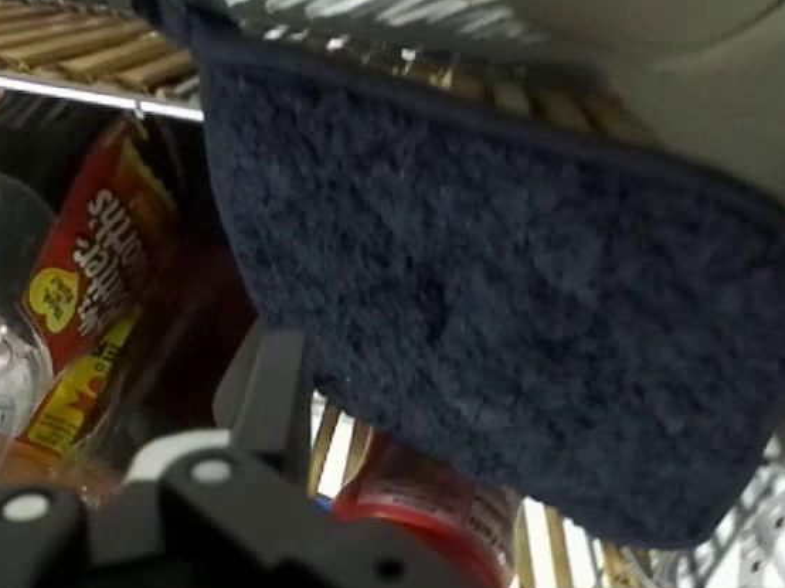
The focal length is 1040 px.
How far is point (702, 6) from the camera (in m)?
0.32
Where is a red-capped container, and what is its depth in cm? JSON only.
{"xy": [437, 509], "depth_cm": 36.1}
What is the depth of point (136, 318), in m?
0.39
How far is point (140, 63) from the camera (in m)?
0.33
